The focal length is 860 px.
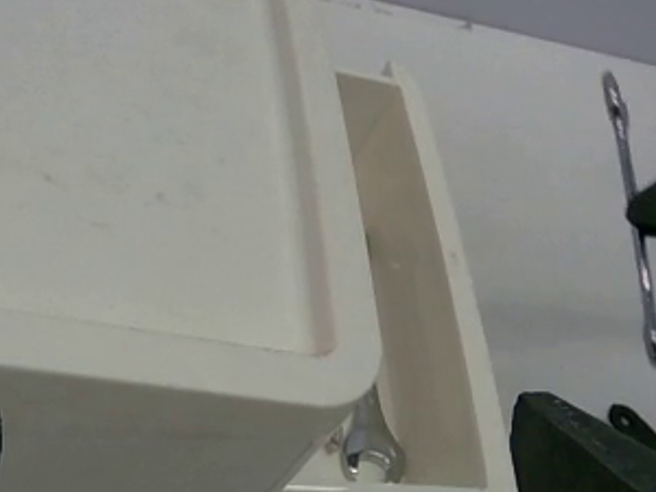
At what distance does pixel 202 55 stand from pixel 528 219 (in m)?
0.440

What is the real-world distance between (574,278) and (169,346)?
1.670ft

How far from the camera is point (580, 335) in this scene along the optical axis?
625 mm

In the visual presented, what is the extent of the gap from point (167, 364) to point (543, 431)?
0.099 metres

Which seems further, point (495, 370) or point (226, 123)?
point (495, 370)

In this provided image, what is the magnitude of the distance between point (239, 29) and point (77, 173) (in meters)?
0.093

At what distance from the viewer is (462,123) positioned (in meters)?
0.722

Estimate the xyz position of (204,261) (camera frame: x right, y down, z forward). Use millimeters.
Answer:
(-35, 5, 239)

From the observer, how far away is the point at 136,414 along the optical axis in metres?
0.211

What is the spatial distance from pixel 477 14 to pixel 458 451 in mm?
546

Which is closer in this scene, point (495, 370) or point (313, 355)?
point (313, 355)

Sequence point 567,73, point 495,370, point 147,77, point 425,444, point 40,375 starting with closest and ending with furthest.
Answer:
point 40,375 < point 147,77 < point 425,444 < point 495,370 < point 567,73

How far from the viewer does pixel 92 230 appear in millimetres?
231

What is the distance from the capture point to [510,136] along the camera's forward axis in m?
0.736

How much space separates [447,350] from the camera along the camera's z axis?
38.7 centimetres

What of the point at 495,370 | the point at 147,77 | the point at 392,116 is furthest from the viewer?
the point at 495,370

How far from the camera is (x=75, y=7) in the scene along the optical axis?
279 millimetres

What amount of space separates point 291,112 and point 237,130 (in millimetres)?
22

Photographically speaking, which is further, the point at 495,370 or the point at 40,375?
the point at 495,370

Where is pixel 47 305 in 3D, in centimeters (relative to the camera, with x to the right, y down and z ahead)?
(-7.1, 1.5, 21.1)

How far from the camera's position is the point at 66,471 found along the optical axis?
0.235 meters

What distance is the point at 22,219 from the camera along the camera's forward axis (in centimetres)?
22.4

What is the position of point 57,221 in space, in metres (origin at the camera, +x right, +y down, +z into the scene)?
(-0.073, -0.006, 0.228)
